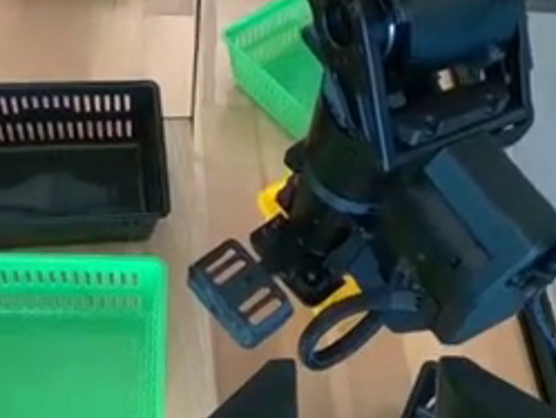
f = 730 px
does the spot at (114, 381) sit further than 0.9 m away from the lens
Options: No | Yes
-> No
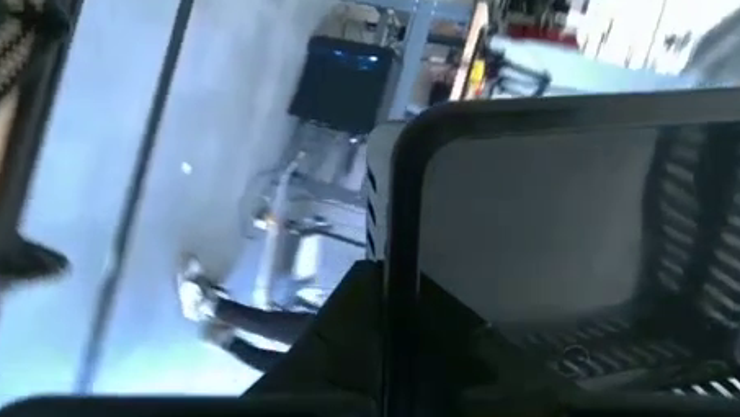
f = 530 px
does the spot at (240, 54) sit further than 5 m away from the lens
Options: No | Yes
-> No
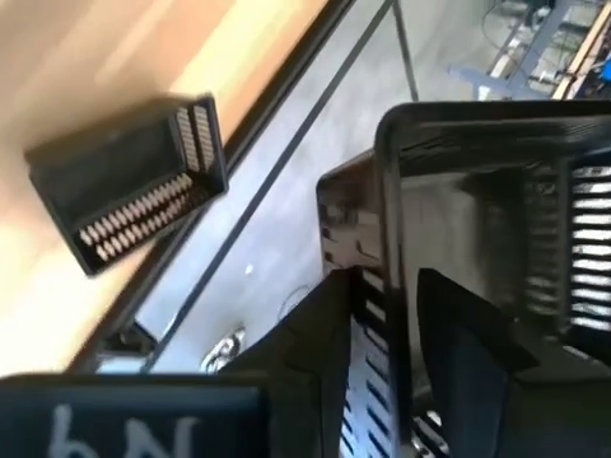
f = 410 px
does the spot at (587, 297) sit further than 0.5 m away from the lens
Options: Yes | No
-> No
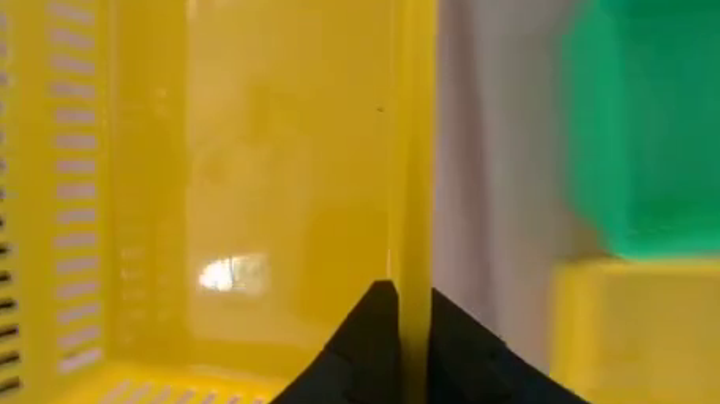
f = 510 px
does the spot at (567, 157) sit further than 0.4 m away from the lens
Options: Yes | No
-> No
